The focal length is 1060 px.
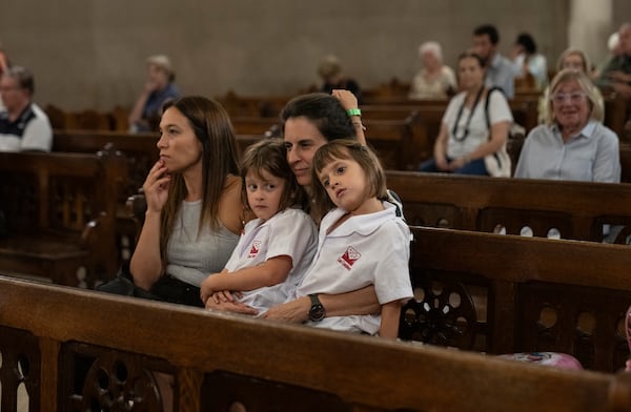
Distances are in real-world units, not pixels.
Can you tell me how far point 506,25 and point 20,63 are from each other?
9.94 meters

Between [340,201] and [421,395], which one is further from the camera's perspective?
[340,201]

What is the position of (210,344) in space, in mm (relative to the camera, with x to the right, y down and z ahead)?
(-230, 304, 2330)

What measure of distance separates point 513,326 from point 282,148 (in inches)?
35.0

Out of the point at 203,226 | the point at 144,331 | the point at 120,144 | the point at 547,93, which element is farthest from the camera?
the point at 120,144

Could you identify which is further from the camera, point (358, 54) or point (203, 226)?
point (358, 54)

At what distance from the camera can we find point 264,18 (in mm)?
14047

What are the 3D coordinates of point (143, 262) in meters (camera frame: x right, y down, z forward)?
(-0.60, 0.20, 3.67)

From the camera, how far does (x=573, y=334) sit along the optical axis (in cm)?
304

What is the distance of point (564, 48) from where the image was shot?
19.1m

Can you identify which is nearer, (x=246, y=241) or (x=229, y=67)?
(x=246, y=241)

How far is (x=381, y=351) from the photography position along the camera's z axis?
2.05 meters

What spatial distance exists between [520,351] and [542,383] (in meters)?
1.33

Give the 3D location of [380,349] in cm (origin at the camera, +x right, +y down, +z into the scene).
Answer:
(13, 28, 205)

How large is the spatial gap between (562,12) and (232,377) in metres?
17.6

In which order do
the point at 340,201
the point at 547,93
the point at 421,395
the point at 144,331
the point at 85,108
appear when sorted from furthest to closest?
the point at 85,108
the point at 547,93
the point at 340,201
the point at 144,331
the point at 421,395

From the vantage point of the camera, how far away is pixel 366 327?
300cm

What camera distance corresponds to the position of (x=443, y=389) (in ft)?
6.45

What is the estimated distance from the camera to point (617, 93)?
7.96 metres

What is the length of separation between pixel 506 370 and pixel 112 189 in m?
4.20

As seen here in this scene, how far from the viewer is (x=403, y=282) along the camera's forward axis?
9.59ft

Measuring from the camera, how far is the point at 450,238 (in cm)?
323

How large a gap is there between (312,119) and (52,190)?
127 inches
